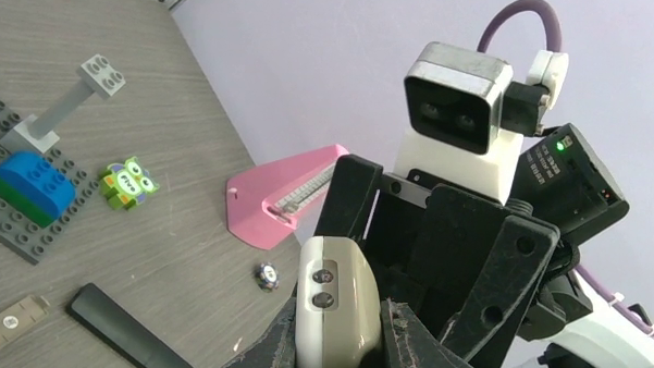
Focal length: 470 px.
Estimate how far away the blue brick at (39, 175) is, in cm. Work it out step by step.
True size ≈ 3.7 cm
Edge pixels: (25, 197), (49, 163)
Apparent size = √((49 - 25)² + (197 - 163)²) = 42 px
Depth = focal length · true size / apparent size = 470 · 3.7 / 42 = 41.4 cm
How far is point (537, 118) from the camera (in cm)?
20.1
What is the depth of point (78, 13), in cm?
63.0
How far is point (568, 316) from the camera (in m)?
0.342
